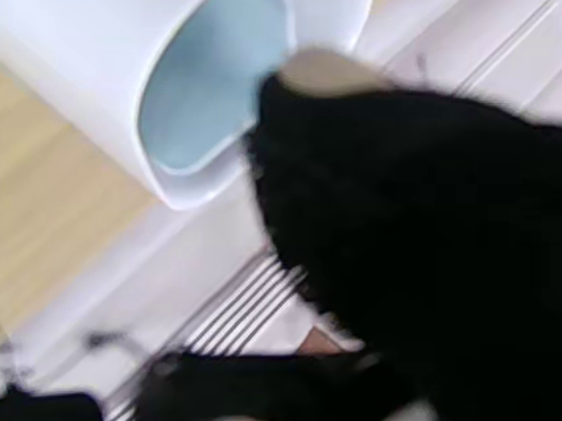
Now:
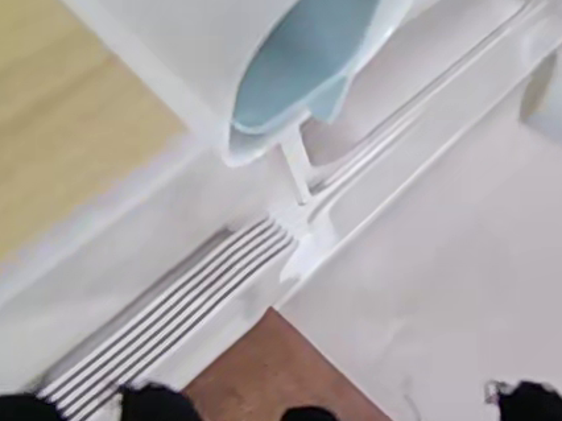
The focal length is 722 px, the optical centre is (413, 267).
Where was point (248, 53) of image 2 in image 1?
[138, 87]
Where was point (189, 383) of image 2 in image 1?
hidden
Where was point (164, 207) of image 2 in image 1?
[201, 233]
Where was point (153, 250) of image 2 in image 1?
[194, 277]
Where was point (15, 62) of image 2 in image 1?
[1, 113]
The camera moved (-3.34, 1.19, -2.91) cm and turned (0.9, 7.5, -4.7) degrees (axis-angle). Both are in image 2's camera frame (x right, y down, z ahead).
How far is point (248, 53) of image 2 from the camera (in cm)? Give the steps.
Same point in image 1: (138, 87)
Lens distortion: small
Without the rotation = (138, 87) rotated by (-0.9, -7.5, 4.7) degrees = (42, 61)
Shift in x = 42 - 248 = -206 px
Pixels from centre = 42 - 413 = -371 px
Depth = (focal length * move right - pixels from centre * move ahead) / shift = (722 * (-3.34) - (-371) * (-2.91)) / (-206) = (-2411.48 - 1079.61) / (-206) = -3491.09 / (-206) = 16.9 cm
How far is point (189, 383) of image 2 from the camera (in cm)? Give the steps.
Same point in image 1: hidden, so can't triangulate
Estimated depth ~ 48.0 cm
